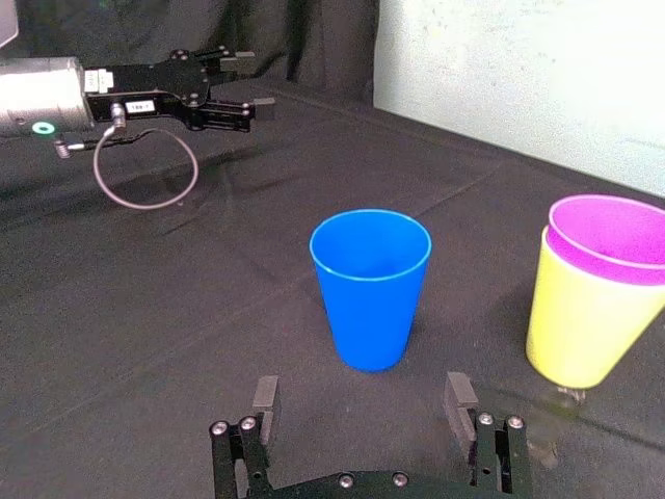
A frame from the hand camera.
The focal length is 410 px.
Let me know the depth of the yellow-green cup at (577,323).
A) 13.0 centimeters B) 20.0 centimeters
B) 20.0 centimeters
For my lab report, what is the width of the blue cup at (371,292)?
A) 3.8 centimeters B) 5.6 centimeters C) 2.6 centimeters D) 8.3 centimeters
B) 5.6 centimeters
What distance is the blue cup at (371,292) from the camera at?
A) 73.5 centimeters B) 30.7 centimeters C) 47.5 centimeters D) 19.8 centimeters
D) 19.8 centimeters
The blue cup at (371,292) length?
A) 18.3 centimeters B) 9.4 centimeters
B) 9.4 centimeters
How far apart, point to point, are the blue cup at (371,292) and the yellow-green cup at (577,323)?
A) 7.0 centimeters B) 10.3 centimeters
B) 10.3 centimeters
